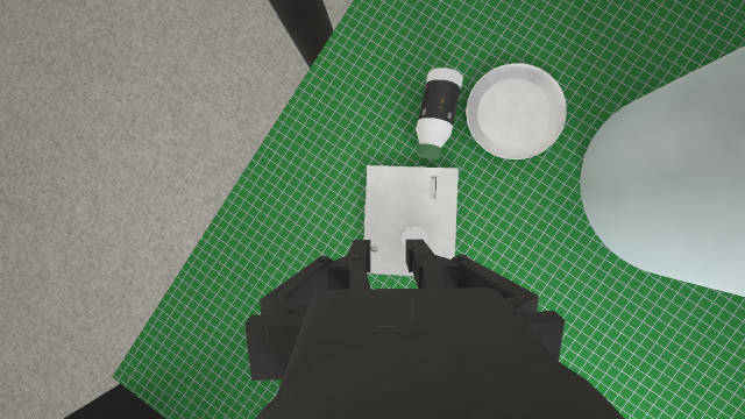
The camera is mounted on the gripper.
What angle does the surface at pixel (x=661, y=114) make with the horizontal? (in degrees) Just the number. 89
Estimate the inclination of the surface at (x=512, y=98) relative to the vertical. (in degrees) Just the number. 90
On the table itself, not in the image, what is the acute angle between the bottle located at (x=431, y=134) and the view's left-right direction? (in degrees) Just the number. 78
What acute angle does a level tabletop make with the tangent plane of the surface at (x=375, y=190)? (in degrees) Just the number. 0
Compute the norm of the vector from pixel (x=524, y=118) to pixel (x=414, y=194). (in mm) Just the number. 183
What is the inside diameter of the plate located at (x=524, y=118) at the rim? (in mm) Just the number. 127
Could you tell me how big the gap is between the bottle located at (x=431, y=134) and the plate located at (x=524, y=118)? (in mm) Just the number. 17
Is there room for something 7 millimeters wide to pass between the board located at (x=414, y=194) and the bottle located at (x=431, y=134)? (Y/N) Y
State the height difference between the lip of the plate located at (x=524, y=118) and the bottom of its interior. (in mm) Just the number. 7
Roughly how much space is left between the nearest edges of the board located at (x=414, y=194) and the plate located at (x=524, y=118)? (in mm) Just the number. 42
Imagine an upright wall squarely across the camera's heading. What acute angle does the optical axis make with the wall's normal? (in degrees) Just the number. 85
